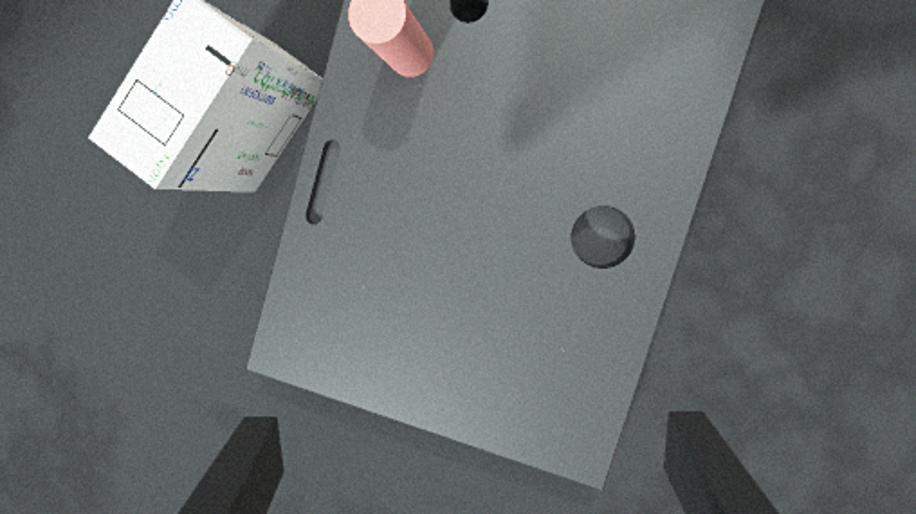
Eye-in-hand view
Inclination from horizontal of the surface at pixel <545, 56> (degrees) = 0°
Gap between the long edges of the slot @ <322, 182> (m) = 0.005 m
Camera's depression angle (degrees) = 81°
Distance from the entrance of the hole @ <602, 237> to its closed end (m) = 0.012 m
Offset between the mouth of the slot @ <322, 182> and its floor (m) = 0.004 m
